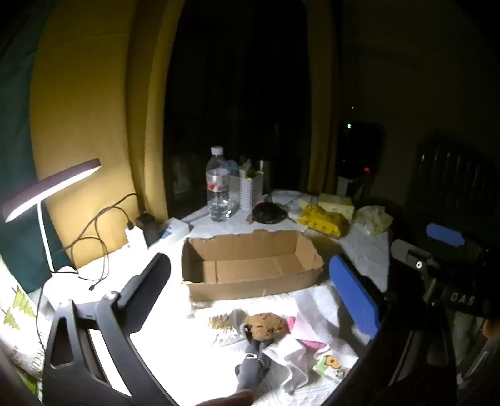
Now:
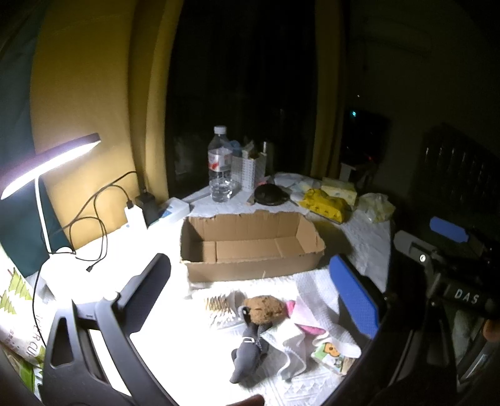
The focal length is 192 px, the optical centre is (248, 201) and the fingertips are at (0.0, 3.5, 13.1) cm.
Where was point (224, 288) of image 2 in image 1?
[225, 306]
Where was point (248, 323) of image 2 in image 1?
[250, 340]
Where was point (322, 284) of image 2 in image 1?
[321, 300]
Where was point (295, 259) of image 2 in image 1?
[294, 277]
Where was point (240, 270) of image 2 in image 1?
[241, 289]
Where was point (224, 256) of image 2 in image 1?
[224, 276]
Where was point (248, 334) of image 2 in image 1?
[250, 350]
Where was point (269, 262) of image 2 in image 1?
[269, 281]
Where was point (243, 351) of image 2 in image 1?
[245, 367]
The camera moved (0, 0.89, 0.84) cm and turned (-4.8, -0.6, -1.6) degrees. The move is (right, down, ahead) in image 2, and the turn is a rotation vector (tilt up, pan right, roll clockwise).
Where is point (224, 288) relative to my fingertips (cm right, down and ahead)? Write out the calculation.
Match in image 1: (225, 306)
Lens distortion: too large to triangulate
Depth by eye ≈ 28.9 cm
Right of the camera ≈ -4.0 cm
Down from the camera ≈ 14.2 cm
From the fingertips = (right, down, depth) - fingertips = (-4.0, 14.2, 28.9) - (0.0, 3.5, 13.1) = (-4.0, 10.7, 15.8) cm
Between the fingers? no
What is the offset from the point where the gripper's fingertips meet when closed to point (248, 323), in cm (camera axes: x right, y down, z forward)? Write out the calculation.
Match in image 1: (250, 340)
Lens distortion: too large to triangulate
Depth by eye ≈ 22.9 cm
Right of the camera ≈ 0.0 cm
Down from the camera ≈ 17.0 cm
From the fingertips = (right, down, depth) - fingertips = (0.0, 17.0, 22.9) - (0.0, 3.5, 13.1) = (0.0, 13.5, 9.8) cm
Between the fingers? no
